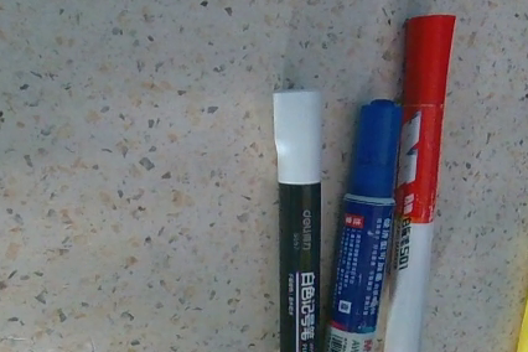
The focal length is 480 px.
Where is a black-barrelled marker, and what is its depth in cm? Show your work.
Pixel: (299, 310)
Opposite edges: (279, 274), (320, 274)
Span in pixels = 320 - 279 = 41 px
Physical span: about 1.5 cm
Distance from the camera = focal length * physical span / span in pixels = 480 * 1.5 / 41 = 17.6 cm
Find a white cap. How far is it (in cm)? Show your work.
Pixel: (299, 136)
Opposite edges: (297, 89), (297, 184)
Span in pixels = 184 - 89 = 95 px
Physical span: about 3.0 cm
Distance from the camera = focal length * physical span / span in pixels = 480 * 3.0 / 95 = 15.2 cm
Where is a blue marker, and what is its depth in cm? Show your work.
Pixel: (352, 310)
Opposite edges: (336, 246), (387, 254)
Span in pixels = sqrt((387 - 336)^2 + (254 - 246)^2) = 52 px
Physical span: about 1.9 cm
Distance from the camera = focal length * physical span / span in pixels = 480 * 1.9 / 52 = 17.5 cm
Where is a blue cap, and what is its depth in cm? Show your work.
Pixel: (376, 149)
Opposite edges: (369, 196), (381, 100)
Span in pixels = sqrt((381 - 369)^2 + (196 - 100)^2) = 97 px
Physical span: about 3.4 cm
Distance from the camera = focal length * physical span / span in pixels = 480 * 3.4 / 97 = 16.8 cm
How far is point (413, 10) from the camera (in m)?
0.180
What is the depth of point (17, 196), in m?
0.142
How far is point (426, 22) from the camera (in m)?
0.170
